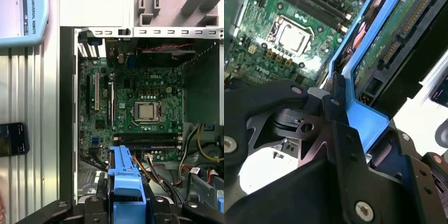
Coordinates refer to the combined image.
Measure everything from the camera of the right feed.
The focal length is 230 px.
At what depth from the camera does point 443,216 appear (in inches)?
3.03

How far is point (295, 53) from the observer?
0.42 meters

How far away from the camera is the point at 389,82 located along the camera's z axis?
0.414ft

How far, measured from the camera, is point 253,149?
96 millimetres

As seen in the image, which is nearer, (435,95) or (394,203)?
(394,203)

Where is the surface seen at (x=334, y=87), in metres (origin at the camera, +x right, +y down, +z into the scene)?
(-0.001, -0.015, 0.139)

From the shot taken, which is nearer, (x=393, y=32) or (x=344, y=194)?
(x=344, y=194)

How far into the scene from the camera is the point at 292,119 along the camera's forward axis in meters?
0.10

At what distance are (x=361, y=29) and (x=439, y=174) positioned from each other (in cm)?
13.8

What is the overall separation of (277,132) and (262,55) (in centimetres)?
36.2

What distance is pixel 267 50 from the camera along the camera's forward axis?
1.390 feet

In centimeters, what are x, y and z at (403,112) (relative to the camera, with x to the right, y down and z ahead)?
(14.5, 0.1, 49.9)

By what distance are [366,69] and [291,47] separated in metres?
0.31

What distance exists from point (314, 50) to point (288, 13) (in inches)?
2.89

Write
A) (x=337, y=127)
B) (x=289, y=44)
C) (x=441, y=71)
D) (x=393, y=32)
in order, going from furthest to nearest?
(x=441, y=71)
(x=289, y=44)
(x=393, y=32)
(x=337, y=127)

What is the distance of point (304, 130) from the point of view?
0.354ft

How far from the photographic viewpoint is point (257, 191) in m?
0.06
